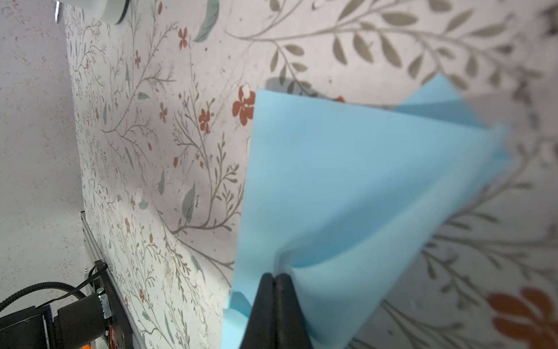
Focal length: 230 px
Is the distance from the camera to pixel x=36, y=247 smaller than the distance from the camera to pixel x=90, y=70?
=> no
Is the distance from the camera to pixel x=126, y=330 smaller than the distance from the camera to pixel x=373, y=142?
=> no
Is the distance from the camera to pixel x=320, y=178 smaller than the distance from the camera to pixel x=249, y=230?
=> yes
